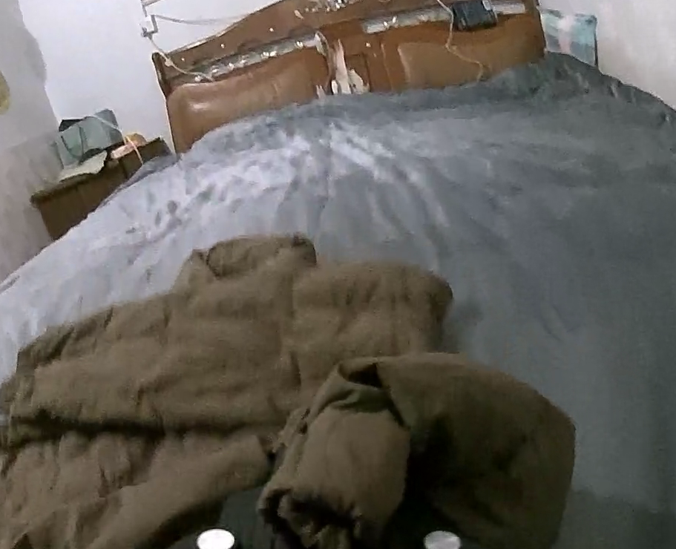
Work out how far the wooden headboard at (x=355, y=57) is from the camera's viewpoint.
Approx. 186.3cm.
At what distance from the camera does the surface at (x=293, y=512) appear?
Approx. 7.4cm.
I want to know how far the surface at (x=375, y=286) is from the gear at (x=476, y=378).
Gear not visible.
